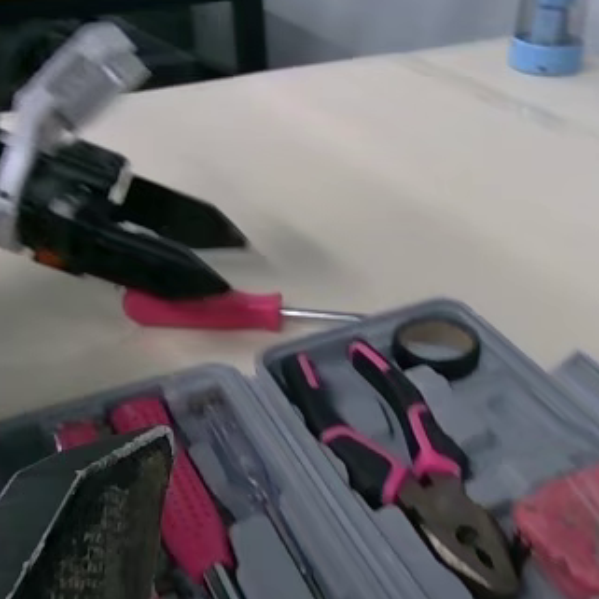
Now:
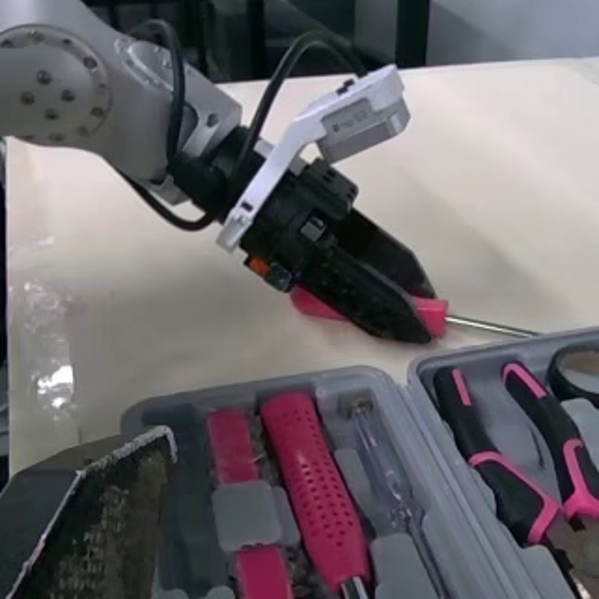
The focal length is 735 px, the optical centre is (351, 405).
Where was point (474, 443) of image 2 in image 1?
[323, 421]
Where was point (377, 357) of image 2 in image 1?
[222, 353]
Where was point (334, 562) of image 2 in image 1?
[195, 553]
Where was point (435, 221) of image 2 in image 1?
[277, 218]
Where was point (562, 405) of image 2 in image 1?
[406, 375]
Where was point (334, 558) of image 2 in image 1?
[194, 549]
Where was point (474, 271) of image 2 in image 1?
[318, 262]
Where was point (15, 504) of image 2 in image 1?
on the gripper
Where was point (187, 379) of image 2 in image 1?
[35, 400]
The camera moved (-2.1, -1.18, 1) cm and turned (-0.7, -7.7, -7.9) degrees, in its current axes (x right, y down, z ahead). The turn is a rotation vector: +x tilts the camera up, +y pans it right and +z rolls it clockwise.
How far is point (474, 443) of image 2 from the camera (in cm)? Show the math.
Same point in image 1: (323, 421)
Lens distortion: small
Without the rotation = (323, 421) rotated by (0.7, 7.7, 7.9) degrees = (420, 415)
Shift in x = 420 - 474 = -54 px
Pixels from centre = 420 - 351 = 69 px
Depth = (focal length * move right - pixels from centre * move ahead) / shift = (735 * (-2.1) - 69 * 1) / (-54) = (-1543.5 - 69) / (-54) = -1612.5 / (-54) = 29.9 cm
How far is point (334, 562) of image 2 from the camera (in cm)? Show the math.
Same point in image 1: (195, 553)
Lens distortion: small
Without the rotation = (195, 553) rotated by (0.7, 7.7, 7.9) degrees = (278, 525)
Shift in x = 278 - 334 = -56 px
Pixels from centre = 278 - 351 = -73 px
Depth = (focal length * move right - pixels from centre * move ahead) / shift = (735 * (-2.1) - (-73) * 1) / (-56) = (-1543.5 - (-73)) / (-56) = -1470.5 / (-56) = 26.3 cm
